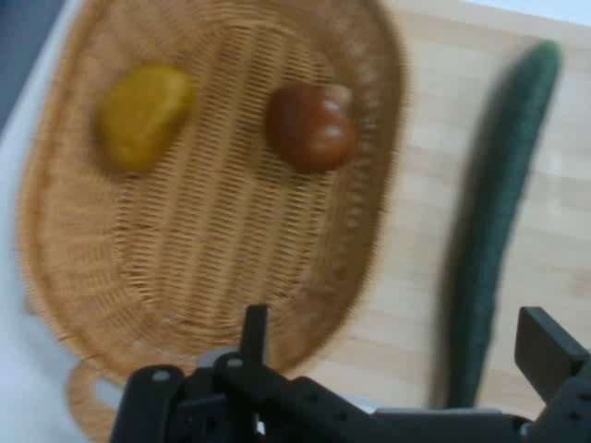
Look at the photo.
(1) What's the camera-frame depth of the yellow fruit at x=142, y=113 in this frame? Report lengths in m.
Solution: 0.424 metres
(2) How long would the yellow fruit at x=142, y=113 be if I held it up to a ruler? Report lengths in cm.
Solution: 8.7 centimetres
